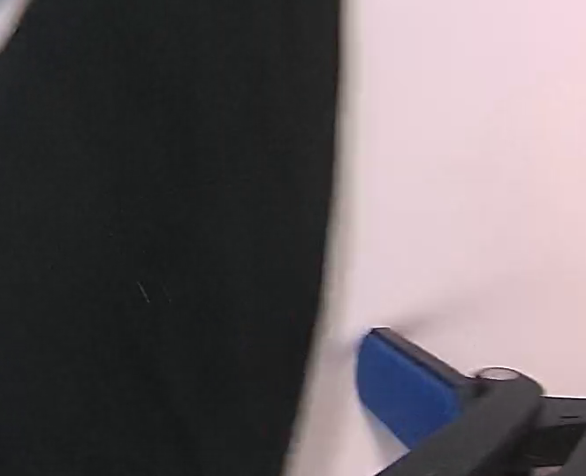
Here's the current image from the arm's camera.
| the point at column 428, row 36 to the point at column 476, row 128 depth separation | 3.1 centimetres |
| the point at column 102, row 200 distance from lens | 26.4 centimetres |
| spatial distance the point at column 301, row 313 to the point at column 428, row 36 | 10.4 centimetres |
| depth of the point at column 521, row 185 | 16.8 centimetres |
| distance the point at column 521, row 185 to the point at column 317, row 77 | 9.3 centimetres |
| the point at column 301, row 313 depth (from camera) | 18.6 centimetres |
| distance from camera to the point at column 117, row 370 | 20.9 centimetres |
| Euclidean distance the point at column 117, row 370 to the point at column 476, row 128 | 13.5 centimetres |
